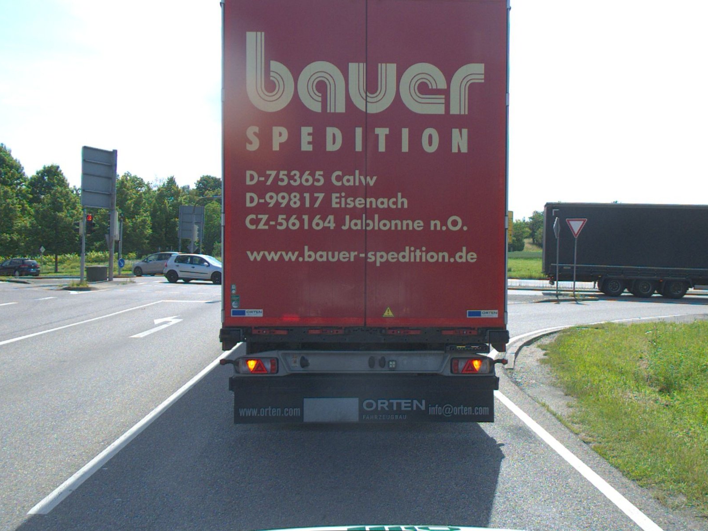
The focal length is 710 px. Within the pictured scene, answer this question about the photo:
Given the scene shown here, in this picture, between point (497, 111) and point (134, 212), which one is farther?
point (134, 212)

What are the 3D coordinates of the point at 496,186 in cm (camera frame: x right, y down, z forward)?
(126, -66, 631)

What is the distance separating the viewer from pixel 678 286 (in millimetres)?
31328

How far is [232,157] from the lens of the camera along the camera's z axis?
6225mm

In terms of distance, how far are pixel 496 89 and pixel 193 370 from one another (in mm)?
5569

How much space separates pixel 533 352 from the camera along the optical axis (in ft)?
40.9

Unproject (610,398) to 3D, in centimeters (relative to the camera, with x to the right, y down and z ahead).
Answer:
(292, 145, 809)

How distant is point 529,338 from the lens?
13899 mm

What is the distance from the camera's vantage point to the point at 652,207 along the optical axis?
31.3m

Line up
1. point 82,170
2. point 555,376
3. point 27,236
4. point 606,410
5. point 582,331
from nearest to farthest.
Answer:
point 606,410, point 555,376, point 582,331, point 82,170, point 27,236

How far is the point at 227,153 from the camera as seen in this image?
6088 mm

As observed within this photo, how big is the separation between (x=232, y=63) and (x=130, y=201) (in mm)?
74672

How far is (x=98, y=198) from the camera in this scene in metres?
35.5

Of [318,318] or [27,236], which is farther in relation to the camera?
[27,236]

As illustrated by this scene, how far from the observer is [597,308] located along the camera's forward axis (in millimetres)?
24764

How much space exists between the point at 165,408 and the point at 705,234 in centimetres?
2938

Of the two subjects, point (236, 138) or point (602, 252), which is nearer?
point (236, 138)

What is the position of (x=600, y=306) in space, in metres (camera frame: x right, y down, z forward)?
(8.83, 1.41, 25.49)

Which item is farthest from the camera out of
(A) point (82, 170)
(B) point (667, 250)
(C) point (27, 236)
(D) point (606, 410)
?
(C) point (27, 236)

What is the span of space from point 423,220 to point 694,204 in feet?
93.6

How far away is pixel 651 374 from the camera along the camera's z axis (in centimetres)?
1215

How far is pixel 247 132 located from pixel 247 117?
0.46 ft

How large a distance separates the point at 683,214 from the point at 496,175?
1109 inches
